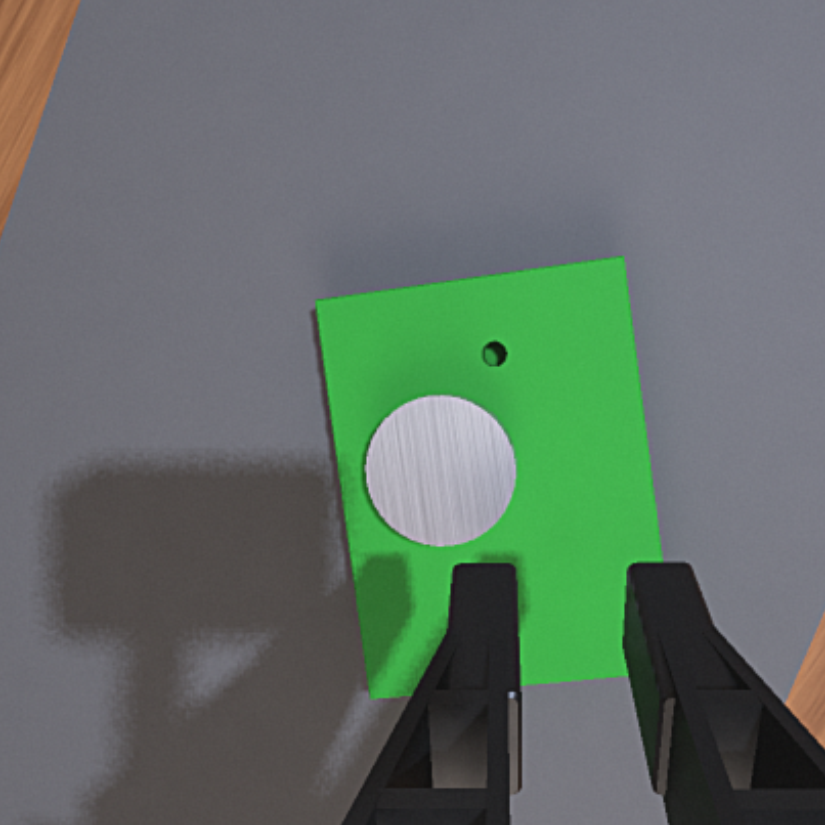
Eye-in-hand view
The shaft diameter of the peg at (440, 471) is 3.6 centimetres.
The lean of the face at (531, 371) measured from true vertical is 90 deg.
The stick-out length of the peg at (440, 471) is 0.7 centimetres.
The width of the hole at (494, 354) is 0.6 centimetres.
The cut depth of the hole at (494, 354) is 0.8 centimetres.
